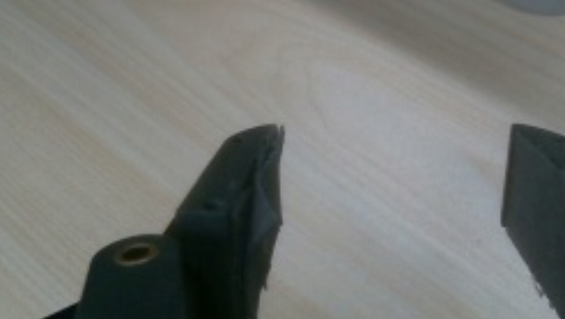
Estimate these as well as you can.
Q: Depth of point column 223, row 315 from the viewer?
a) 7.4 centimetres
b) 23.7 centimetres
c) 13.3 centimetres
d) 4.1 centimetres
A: a
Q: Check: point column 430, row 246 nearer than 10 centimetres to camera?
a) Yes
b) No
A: b
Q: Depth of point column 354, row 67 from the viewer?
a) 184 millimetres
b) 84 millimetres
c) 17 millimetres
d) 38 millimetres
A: a
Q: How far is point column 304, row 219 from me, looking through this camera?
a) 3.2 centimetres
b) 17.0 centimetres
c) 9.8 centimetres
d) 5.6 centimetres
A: b
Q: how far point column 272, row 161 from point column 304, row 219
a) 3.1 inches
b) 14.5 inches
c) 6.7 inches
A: a
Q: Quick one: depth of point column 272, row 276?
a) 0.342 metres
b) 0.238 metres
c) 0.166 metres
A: c
